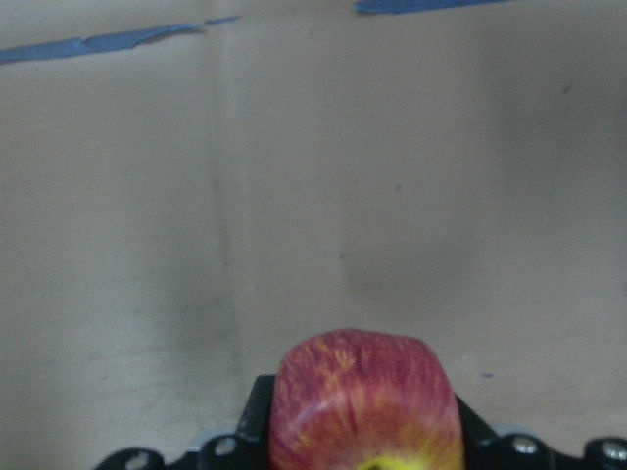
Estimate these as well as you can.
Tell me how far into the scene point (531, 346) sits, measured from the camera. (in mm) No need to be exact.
Looking through the camera, point (531, 346) is about 245 mm away.

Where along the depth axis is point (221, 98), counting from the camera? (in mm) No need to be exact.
The distance from the camera to point (221, 98) comes out to 246 mm.

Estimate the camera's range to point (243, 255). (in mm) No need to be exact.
Relative to the camera, point (243, 255) sits at a depth of 245 mm.

